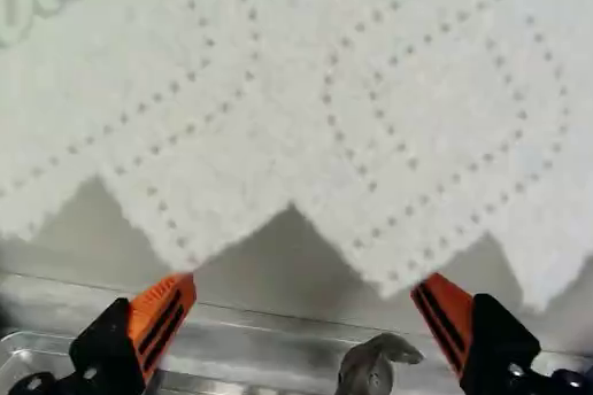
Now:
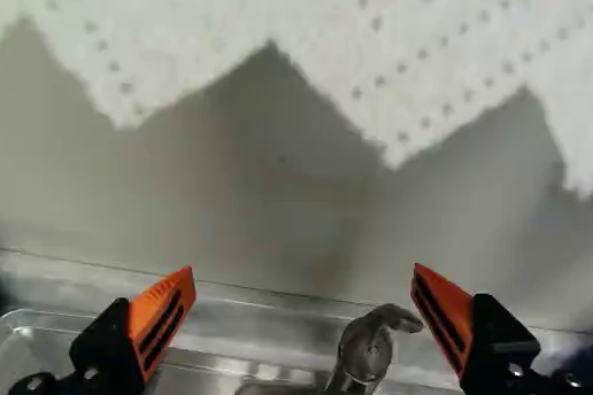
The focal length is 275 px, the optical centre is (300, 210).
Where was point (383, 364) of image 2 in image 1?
[384, 393]
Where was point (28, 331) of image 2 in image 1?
[27, 354]
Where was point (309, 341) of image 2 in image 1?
[310, 365]
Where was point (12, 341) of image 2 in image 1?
[11, 364]
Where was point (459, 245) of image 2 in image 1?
[456, 269]
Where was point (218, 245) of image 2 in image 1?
[220, 269]
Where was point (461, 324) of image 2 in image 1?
on the gripper
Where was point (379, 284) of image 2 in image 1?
[379, 307]
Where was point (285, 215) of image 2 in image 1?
[286, 240]
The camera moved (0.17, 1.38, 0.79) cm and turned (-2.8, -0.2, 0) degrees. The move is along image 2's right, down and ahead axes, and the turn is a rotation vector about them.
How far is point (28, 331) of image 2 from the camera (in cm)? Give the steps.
In image 1: (27, 354)
Lens distortion: too large to triangulate
Estimated depth: about 39.6 cm
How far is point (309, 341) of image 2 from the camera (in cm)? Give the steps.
In image 1: (310, 365)
Lens distortion: small
With the camera's turn undone = (310, 365) rotated by (2.8, 0.2, 0) degrees = (311, 348)
Disparity in y = 348 - 341 = 7 px, too small to triangulate
Estimated depth: about 40.1 cm
